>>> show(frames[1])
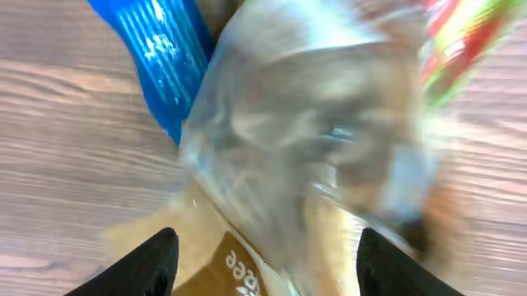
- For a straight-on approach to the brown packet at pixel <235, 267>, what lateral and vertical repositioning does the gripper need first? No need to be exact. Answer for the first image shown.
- 1 inch left / 2 inches down
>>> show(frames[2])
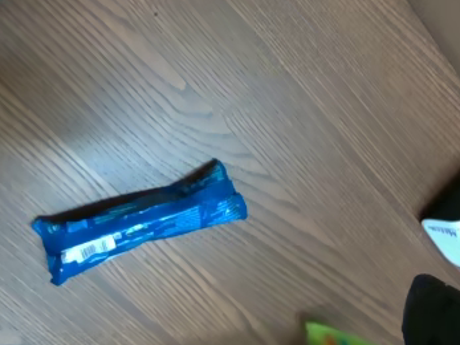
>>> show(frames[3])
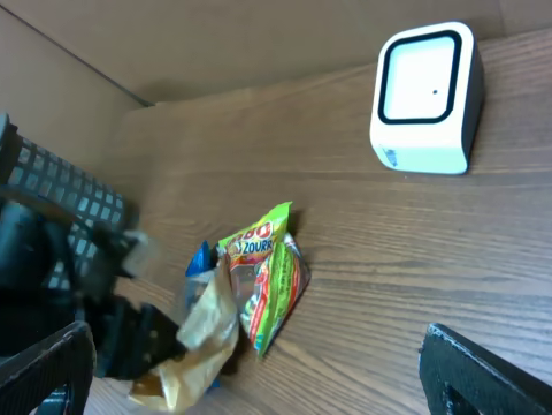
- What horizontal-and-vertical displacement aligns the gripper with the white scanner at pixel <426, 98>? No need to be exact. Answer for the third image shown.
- 6 inches right / 1 inch up
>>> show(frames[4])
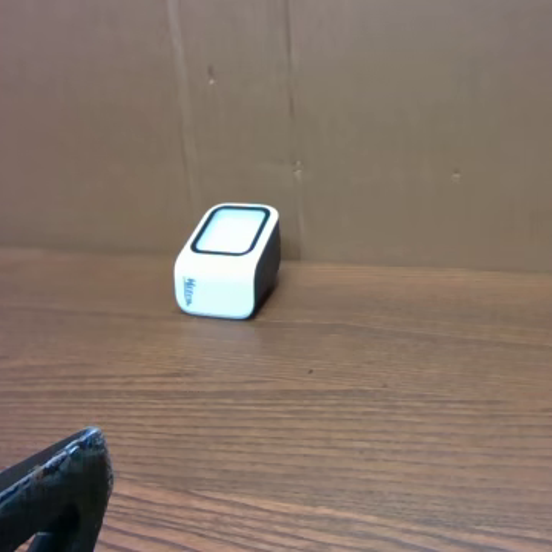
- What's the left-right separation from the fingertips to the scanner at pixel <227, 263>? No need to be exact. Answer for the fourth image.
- 5 inches left
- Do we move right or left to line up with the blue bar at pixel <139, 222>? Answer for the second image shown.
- left
